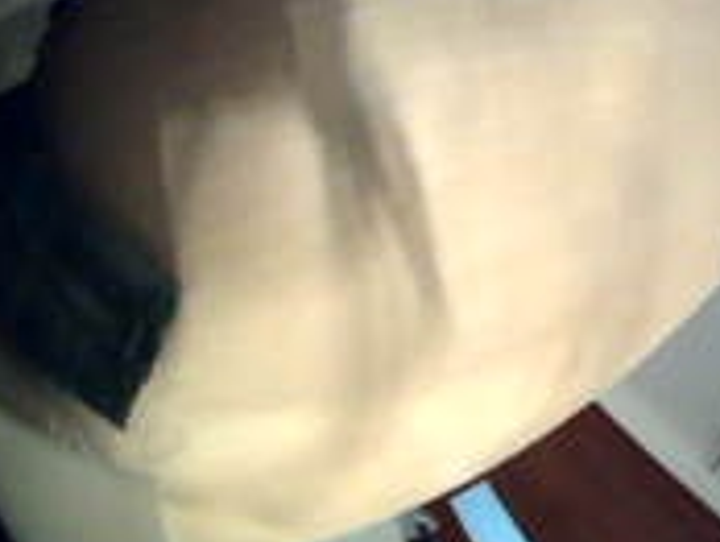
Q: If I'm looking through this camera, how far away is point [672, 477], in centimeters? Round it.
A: approximately 65 centimeters
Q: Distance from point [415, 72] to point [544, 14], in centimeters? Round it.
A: approximately 4 centimeters
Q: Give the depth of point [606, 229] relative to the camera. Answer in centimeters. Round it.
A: approximately 8 centimeters
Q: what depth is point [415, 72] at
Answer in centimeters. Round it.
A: approximately 6 centimeters
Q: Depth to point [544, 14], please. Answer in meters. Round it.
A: approximately 0.05 meters
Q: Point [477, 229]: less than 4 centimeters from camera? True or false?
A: false
